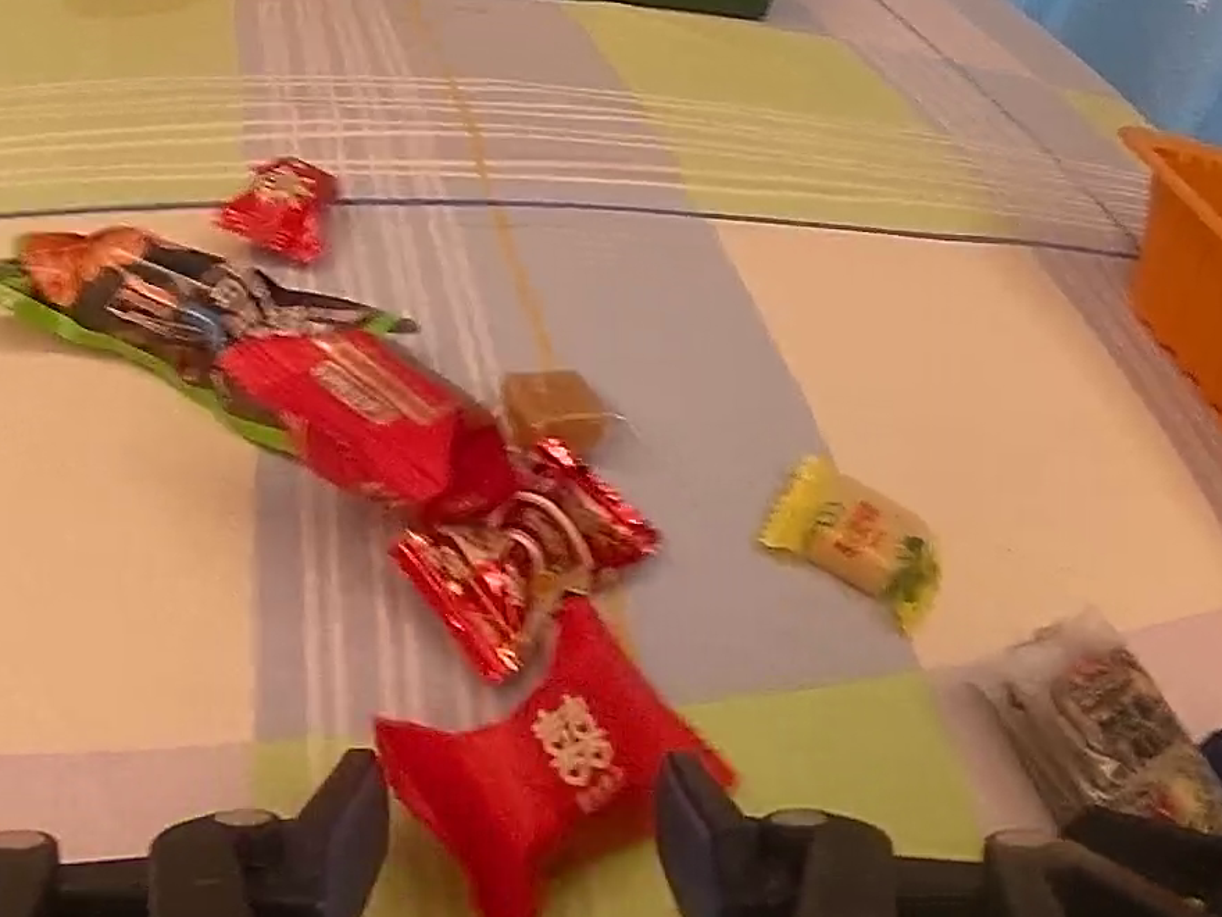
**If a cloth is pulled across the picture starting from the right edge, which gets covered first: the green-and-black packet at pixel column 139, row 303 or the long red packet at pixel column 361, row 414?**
The long red packet

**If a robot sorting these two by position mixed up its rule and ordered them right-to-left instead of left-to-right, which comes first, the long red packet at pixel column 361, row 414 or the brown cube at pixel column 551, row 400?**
The brown cube

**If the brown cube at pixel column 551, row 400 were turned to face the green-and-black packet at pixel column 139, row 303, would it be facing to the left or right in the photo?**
Left

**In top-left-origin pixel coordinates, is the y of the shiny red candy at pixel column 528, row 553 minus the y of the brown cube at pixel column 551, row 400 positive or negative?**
Positive

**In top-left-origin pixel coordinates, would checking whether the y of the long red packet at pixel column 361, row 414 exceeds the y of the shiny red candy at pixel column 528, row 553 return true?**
No

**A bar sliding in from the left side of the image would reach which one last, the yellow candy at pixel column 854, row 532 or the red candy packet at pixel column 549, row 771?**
The yellow candy

